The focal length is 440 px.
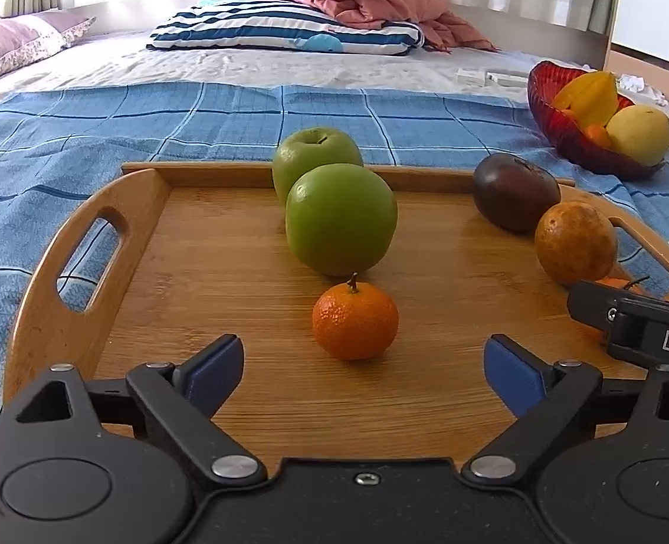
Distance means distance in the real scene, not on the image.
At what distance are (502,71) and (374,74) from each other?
387mm

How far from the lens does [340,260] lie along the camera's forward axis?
22.0 cm

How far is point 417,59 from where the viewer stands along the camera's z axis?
3.169 feet

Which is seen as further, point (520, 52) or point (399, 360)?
point (520, 52)

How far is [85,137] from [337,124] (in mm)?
273

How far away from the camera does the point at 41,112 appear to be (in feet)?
1.455

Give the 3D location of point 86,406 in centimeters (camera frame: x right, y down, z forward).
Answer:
(-5.0, 2.8, 7.5)

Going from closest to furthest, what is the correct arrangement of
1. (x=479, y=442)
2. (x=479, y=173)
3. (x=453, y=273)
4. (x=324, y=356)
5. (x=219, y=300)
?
(x=479, y=442), (x=324, y=356), (x=219, y=300), (x=453, y=273), (x=479, y=173)

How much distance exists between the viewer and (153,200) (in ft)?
0.933

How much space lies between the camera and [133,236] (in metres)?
0.246

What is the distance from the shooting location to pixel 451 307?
0.745ft

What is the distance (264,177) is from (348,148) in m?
0.081

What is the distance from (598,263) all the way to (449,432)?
134mm

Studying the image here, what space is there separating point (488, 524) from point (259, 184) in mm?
295

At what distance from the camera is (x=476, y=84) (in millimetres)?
784

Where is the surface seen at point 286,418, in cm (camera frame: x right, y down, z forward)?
(-1.9, 5.8, 16.7)

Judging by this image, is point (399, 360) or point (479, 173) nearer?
point (399, 360)

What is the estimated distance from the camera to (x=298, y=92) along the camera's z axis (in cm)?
54.2

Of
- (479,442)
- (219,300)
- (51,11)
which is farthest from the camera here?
(51,11)

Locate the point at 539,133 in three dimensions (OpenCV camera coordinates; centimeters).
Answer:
(26.7, -17.8, 51.0)

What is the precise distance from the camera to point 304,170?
0.256m

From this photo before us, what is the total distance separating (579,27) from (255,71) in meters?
1.521

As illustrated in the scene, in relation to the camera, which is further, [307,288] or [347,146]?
[347,146]
